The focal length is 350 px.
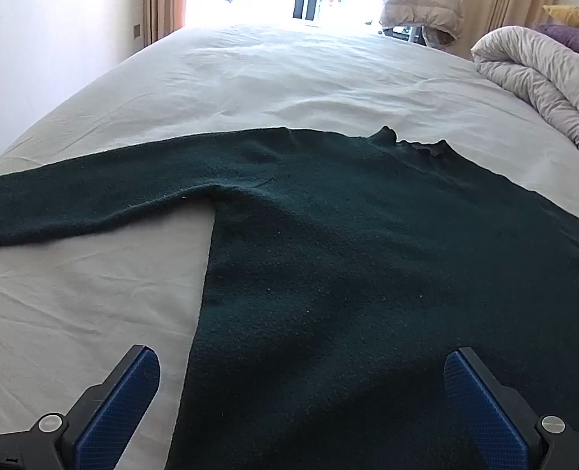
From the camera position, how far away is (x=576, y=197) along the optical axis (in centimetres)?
57.1

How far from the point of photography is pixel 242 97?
659mm

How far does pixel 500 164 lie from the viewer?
1.969ft

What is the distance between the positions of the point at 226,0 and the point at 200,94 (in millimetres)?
3131

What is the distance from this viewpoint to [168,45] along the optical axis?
0.978m

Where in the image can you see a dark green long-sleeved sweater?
(368, 270)

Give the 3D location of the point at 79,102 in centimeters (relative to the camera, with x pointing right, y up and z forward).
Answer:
(-44.2, 28.4, 60.7)

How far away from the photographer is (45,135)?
0.498 metres

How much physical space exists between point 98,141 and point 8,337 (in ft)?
1.174

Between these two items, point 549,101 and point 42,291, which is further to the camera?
point 549,101

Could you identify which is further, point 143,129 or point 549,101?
point 549,101

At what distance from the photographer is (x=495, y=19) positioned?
2.302 m

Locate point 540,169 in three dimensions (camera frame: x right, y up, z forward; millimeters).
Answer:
(559, 156, 631)

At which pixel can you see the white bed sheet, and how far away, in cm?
(30, 304), 26.2 cm

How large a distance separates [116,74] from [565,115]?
4.542 ft

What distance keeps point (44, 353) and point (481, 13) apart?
342.0 centimetres

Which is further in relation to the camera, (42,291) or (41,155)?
(41,155)

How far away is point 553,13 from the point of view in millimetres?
1060

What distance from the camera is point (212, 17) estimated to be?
119.29 inches
